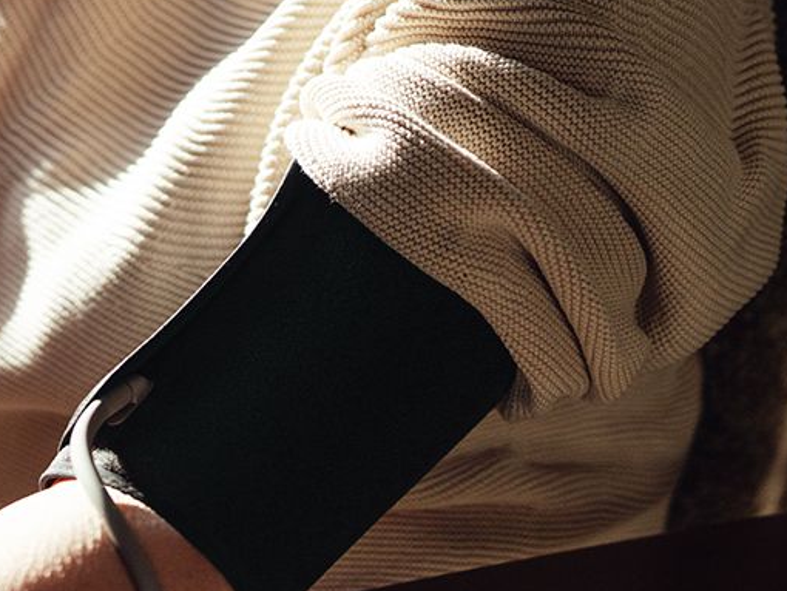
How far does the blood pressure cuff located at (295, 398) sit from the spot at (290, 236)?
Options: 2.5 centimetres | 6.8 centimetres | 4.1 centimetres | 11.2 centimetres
6.8 centimetres
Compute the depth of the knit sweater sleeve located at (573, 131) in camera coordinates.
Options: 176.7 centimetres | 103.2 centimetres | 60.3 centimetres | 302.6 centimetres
103.2 centimetres
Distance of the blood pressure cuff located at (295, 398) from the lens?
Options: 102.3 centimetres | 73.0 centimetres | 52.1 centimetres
102.3 centimetres
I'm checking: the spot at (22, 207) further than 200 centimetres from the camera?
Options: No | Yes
No
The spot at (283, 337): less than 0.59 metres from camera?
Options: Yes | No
No
